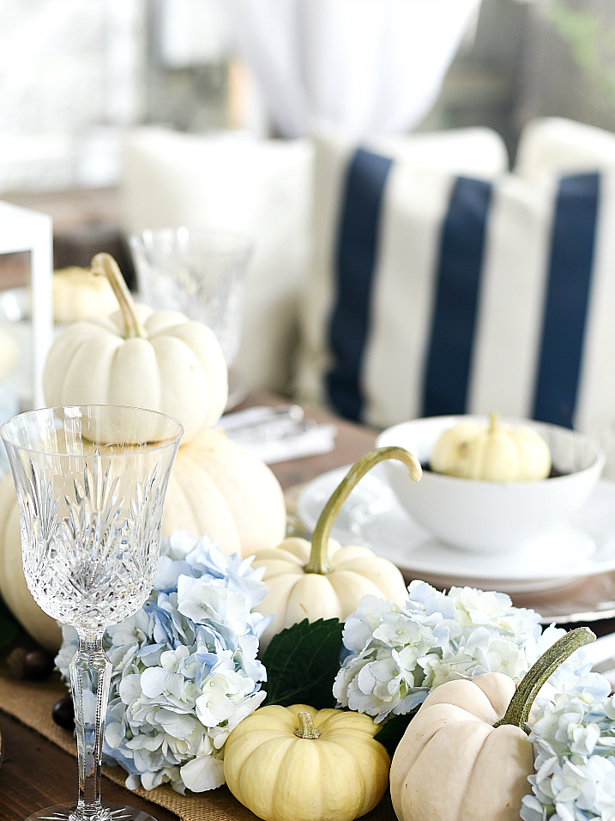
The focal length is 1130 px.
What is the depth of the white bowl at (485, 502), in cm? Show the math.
Edge pixels: (376, 445), (603, 461)
Real size ≈ 21.6 cm
Apparent size = √((603 - 376)² + (461 - 445)²) = 228 px
Distance = focal length · real size / apparent size = 1130 · 21.6 / 228 = 107.1 cm
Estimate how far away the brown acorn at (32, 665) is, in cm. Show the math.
Edge pixels: (5, 660), (54, 666)
Real size ≈ 4.0 cm
Apparent size = √((54 - 5)² + (666 - 660)²) = 49 px
Distance = focal length · real size / apparent size = 1130 · 4.0 / 49 = 92.2 cm
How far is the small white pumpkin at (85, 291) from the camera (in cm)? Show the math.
Edge pixels: (53, 303), (118, 303)
Real size ≈ 7.6 cm
Apparent size = 118 - 53 = 65 px
Distance = focal length · real size / apparent size = 1130 · 7.6 / 65 = 132.1 cm
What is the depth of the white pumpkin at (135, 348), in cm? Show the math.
Edge pixels: (59, 335), (221, 414)
Real size ≈ 14.7 cm
Apparent size = √((221 - 59)² + (414 - 335)²) = 180 px
Distance = focal length · real size / apparent size = 1130 · 14.7 / 180 = 92.3 cm
